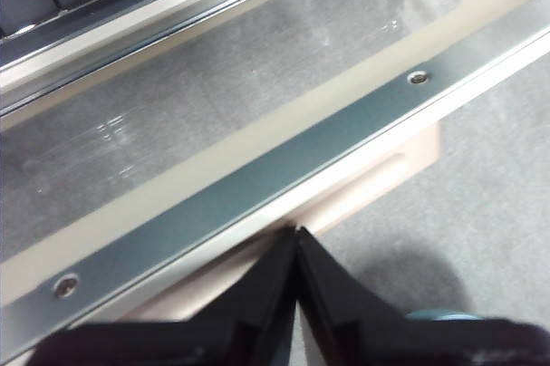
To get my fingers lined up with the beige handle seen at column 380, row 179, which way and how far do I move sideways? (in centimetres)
Roughly 2.8 centimetres to the right.
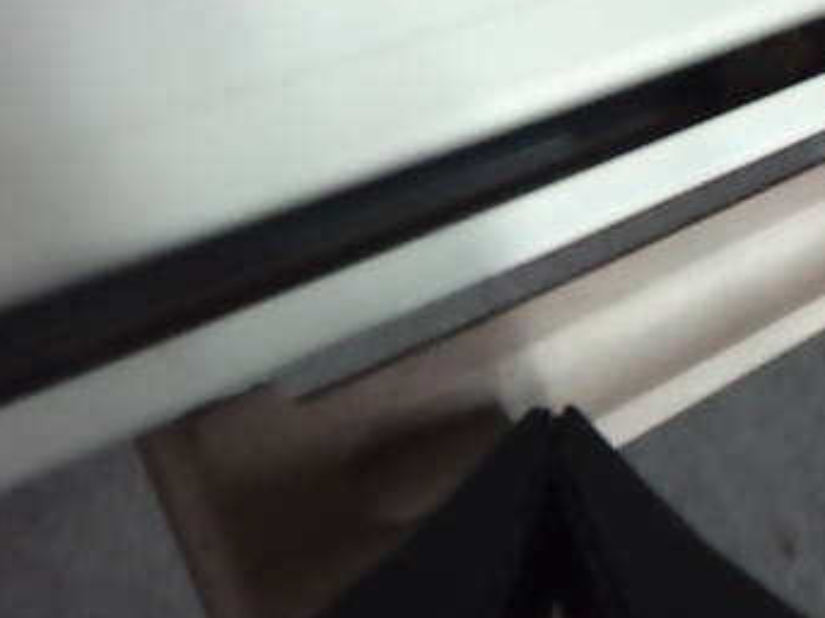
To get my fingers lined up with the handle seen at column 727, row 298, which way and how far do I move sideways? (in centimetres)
Roughly 2.1 centimetres to the right.
